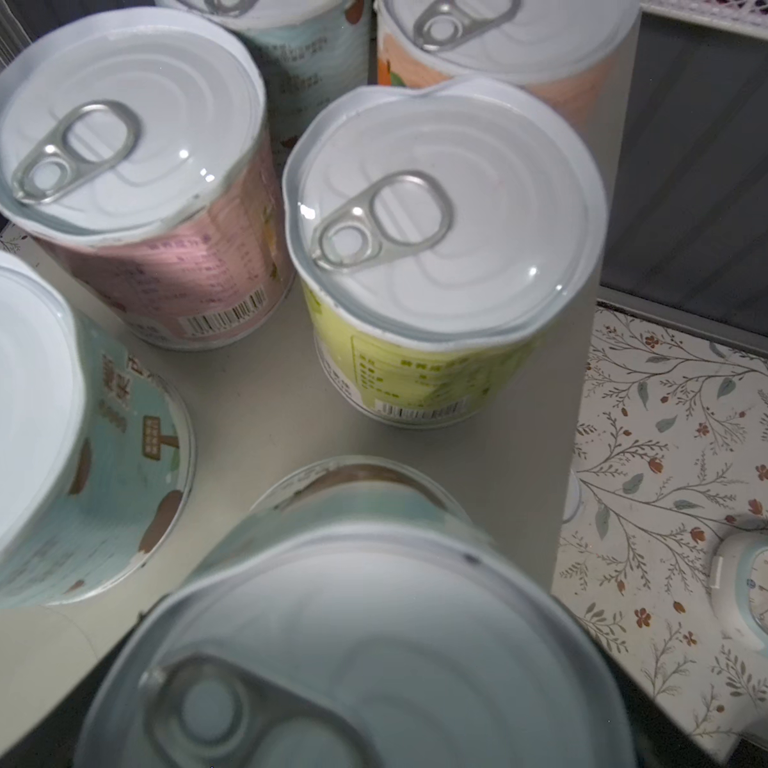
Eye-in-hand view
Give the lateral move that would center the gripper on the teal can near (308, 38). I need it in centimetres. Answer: Left: 1.4 cm
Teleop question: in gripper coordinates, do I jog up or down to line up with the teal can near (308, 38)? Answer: Up
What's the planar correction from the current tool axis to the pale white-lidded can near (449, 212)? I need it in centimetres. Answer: Right: 2.2 cm and up: 7.4 cm
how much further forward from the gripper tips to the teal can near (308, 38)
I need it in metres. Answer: 0.099 m
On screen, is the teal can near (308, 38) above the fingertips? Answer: Yes
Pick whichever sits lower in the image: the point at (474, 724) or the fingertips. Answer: The point at (474, 724)
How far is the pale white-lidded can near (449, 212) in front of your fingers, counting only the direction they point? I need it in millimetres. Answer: 44 mm
